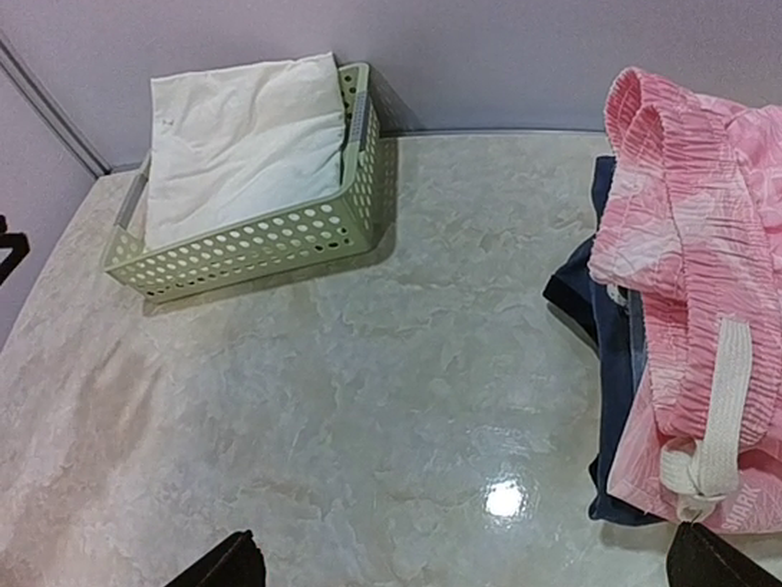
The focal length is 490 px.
<question>Look at the pink garment at 769,217. Is the pale green basket at 333,227 closer to the camera than that, or farther?
A. farther
B. closer</question>
<answer>A</answer>
<question>From the camera's view, does the pink garment at 769,217 sit to the right or to the left of the pale green basket at 333,227?
A. right
B. left</question>
<answer>A</answer>
